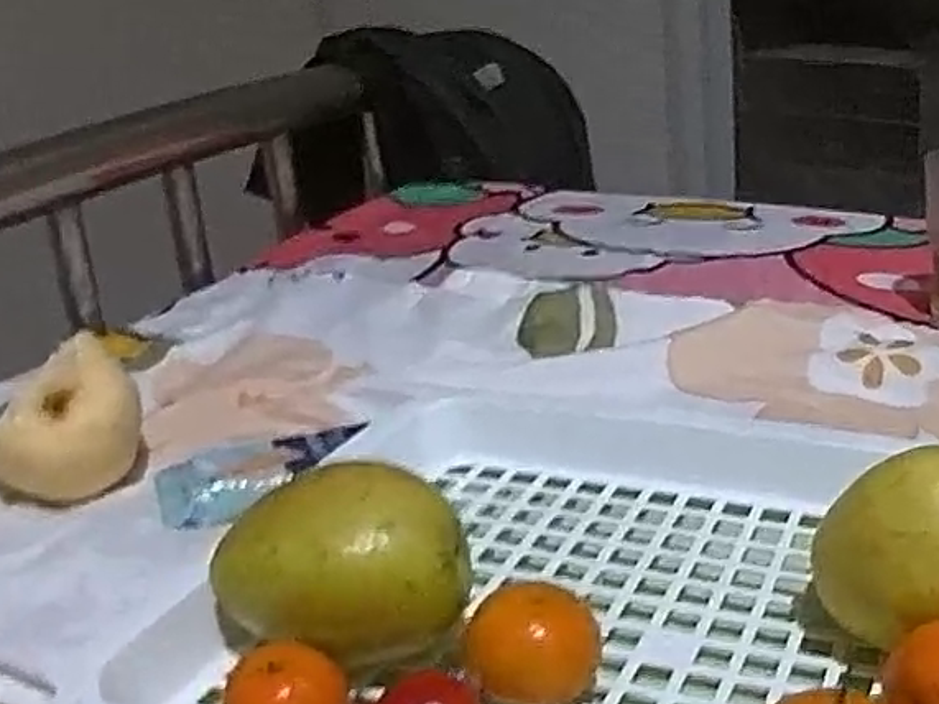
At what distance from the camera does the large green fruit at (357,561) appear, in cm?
28.9 cm
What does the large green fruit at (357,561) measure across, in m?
0.076 m
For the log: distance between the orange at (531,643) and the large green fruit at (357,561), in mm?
55 mm
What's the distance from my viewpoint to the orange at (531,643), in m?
0.287 m
